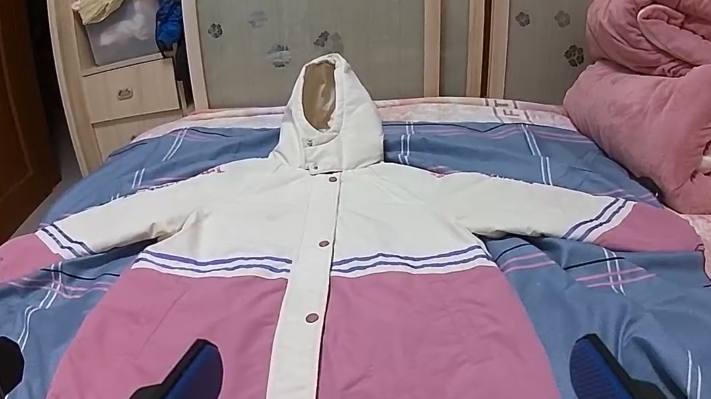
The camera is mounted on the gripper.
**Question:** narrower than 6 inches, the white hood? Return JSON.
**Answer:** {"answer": false}

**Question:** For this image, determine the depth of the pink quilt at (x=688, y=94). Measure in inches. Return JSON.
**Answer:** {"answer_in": 29.0}

